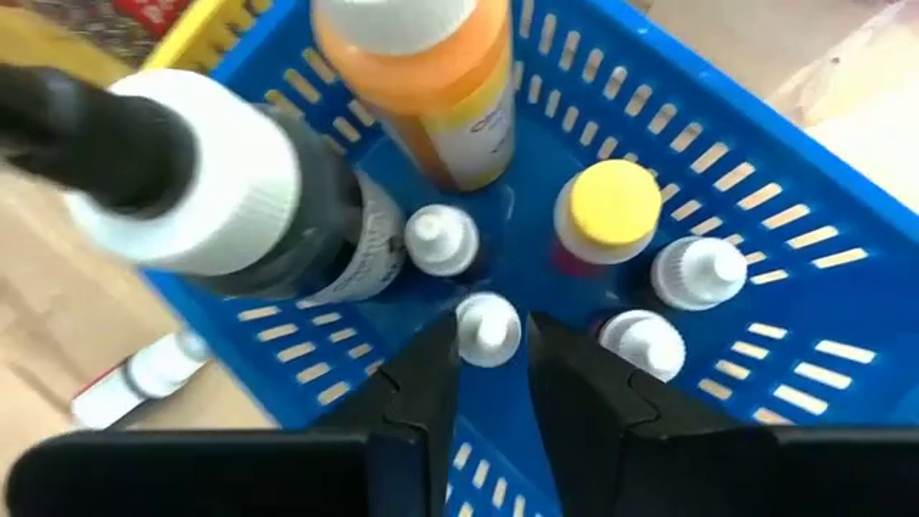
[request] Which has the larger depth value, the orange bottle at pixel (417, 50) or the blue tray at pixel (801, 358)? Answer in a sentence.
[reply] Between the orange bottle at pixel (417, 50) and the blue tray at pixel (801, 358), the more distant from the lens is the blue tray.
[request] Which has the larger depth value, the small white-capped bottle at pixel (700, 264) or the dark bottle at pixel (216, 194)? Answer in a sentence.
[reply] Between the small white-capped bottle at pixel (700, 264) and the dark bottle at pixel (216, 194), the more distant from the lens is the small white-capped bottle.
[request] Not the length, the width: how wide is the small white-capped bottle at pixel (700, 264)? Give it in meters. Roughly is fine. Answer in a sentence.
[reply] A gripper closing on the small white-capped bottle at pixel (700, 264) needs an opening of about 0.02 meters.
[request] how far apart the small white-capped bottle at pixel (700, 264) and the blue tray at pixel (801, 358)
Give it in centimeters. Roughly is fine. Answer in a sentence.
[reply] Going straight from the small white-capped bottle at pixel (700, 264) to the blue tray at pixel (801, 358) covers 4 centimeters.
